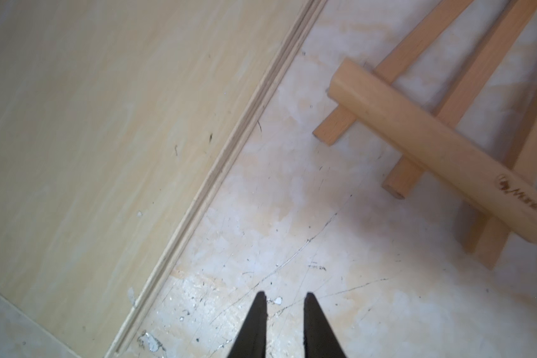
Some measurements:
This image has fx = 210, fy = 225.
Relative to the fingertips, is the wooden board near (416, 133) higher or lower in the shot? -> higher
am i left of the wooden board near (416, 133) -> yep
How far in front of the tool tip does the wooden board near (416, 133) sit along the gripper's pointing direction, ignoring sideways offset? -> 9.4 cm
